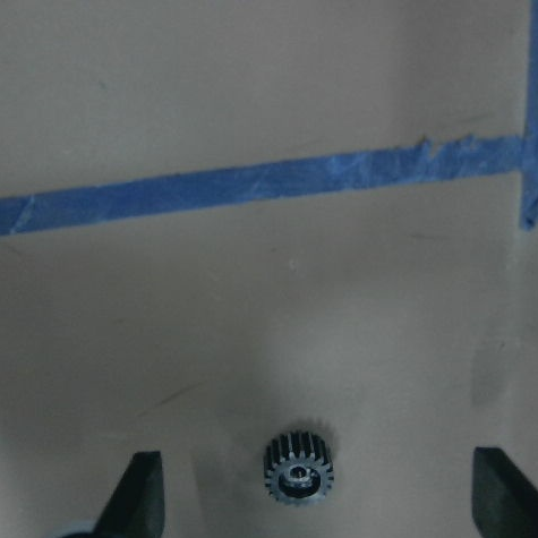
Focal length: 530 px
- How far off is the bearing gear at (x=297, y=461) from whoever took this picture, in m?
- Around 0.163 metres.
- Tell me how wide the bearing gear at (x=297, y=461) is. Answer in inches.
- Around 0.8 inches.
